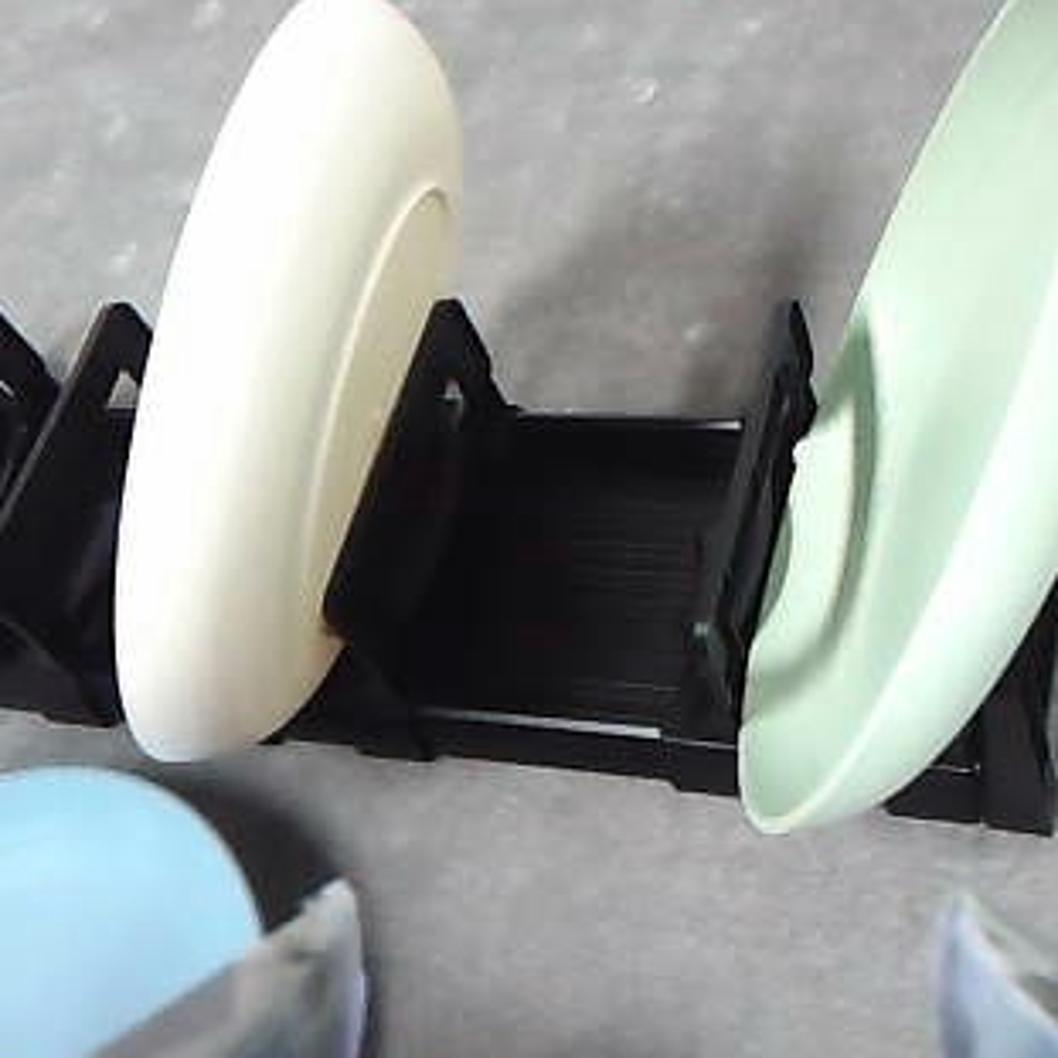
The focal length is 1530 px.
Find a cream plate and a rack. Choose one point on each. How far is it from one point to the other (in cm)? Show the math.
Cream plate: pixel (287, 362), depth ≈ 31.1 cm
Rack: pixel (559, 566), depth ≈ 46.4 cm
Offset across the image ≈ 5.7 cm
Depth offset = 46.4 − 31.1 = 15.3 cm
Straight-line distance = √(offset across the image² + depth offset²) = √(5.7² + 15.3²) = 16.3 cm
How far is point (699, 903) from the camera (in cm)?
40.2
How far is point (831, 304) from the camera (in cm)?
48.8
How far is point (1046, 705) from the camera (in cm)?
38.7
